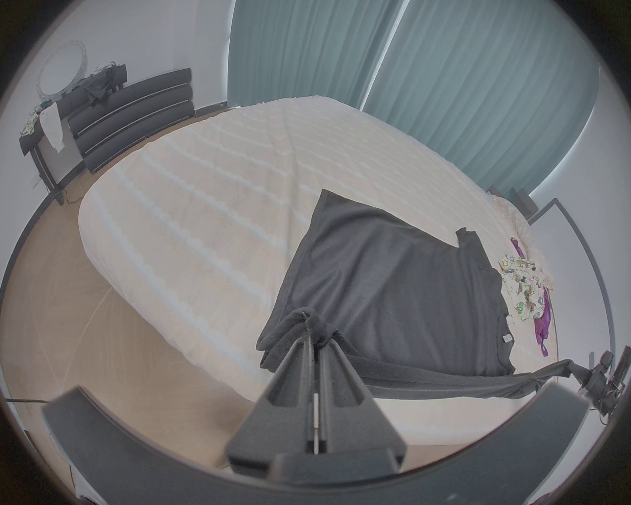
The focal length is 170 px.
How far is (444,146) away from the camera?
3.609ft

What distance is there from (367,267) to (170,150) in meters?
0.54

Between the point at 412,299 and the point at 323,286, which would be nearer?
the point at 323,286

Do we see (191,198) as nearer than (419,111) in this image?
Yes

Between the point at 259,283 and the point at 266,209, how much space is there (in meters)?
0.14

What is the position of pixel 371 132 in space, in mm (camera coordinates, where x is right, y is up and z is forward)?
(276, 586, 701)

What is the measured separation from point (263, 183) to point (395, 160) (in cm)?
53.3

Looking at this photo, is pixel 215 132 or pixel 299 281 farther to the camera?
pixel 215 132

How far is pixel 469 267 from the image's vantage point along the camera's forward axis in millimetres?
348

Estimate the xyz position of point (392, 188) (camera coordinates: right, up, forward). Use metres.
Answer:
(0.216, 0.178, 0.435)

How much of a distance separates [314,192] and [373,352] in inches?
11.97

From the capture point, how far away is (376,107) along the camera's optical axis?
1.13m

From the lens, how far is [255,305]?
0.20 metres

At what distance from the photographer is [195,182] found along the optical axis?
0.28m

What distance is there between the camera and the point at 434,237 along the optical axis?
0.36m

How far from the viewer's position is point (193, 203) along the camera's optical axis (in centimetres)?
25.6

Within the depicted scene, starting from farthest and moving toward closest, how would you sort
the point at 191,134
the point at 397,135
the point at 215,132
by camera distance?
the point at 397,135 > the point at 215,132 > the point at 191,134

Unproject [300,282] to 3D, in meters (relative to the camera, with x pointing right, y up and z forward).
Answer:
(-0.019, -0.041, 0.231)

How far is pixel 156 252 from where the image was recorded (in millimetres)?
196

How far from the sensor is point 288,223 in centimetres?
27.8

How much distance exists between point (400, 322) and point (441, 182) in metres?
0.71

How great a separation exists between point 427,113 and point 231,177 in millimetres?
1602

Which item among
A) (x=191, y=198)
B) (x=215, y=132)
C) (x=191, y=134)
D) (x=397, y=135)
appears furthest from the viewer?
(x=397, y=135)
